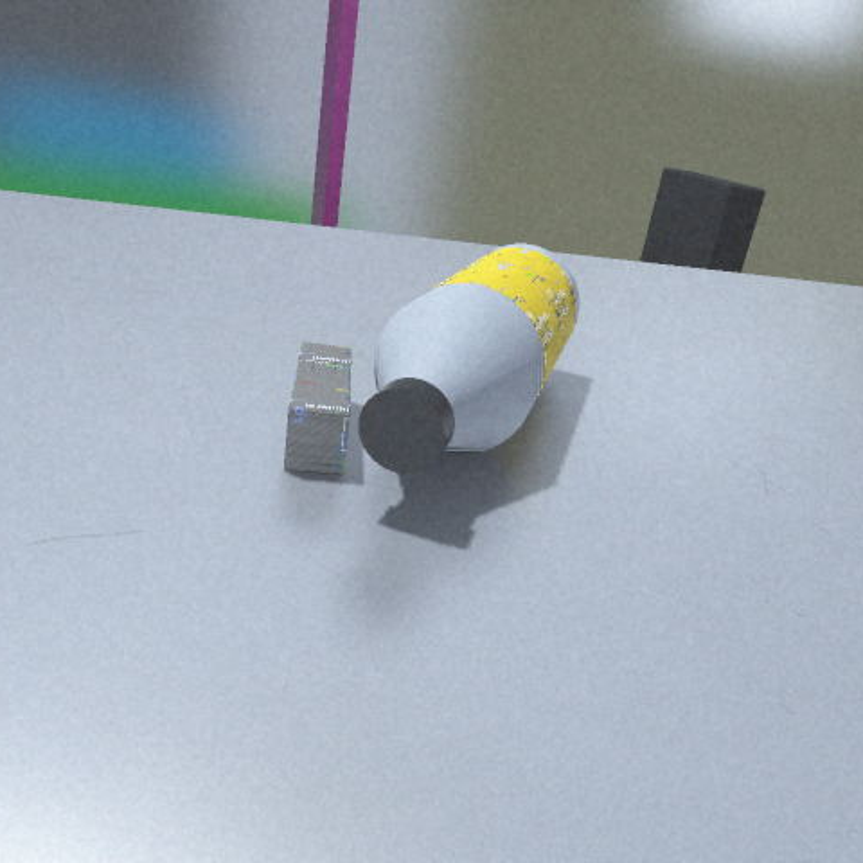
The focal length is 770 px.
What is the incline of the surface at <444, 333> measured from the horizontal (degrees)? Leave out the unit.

26

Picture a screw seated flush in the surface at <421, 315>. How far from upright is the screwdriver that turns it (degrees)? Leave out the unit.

38

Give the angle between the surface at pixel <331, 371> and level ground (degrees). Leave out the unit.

0

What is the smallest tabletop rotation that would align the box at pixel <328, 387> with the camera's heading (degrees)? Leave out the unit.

9

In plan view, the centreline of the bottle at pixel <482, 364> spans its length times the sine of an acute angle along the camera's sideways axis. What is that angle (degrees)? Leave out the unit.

13

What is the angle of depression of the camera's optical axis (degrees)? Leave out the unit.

24

